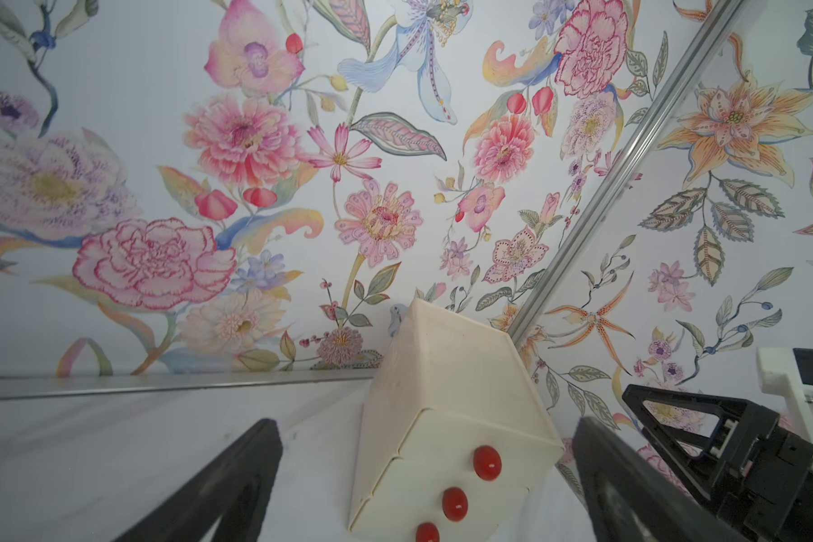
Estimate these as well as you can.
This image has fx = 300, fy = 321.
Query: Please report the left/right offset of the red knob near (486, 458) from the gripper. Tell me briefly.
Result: From here, 0.059 meters to the right.
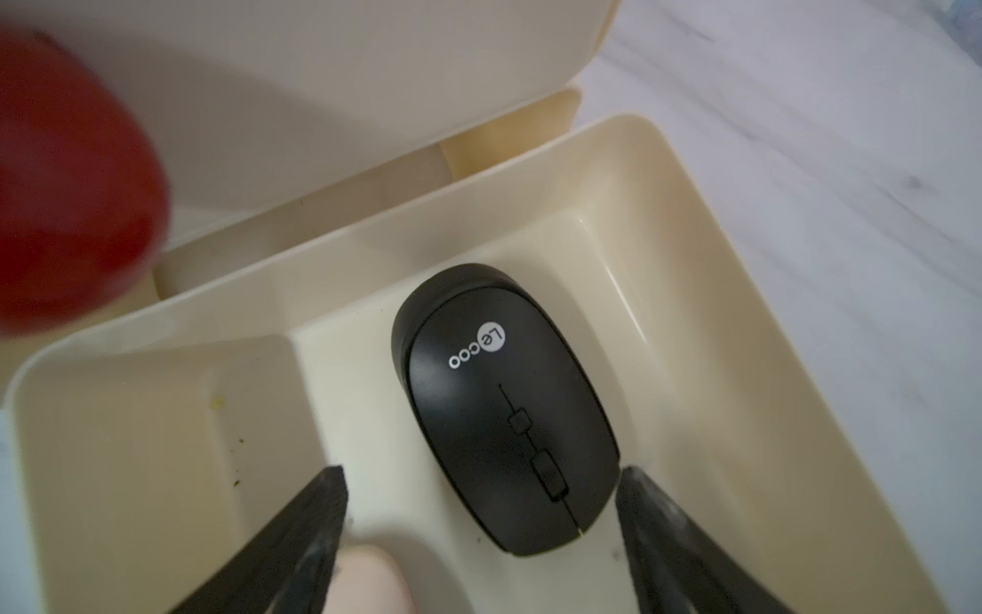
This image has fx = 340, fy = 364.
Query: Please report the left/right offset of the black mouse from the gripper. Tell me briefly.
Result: From here, 0.007 meters to the right.
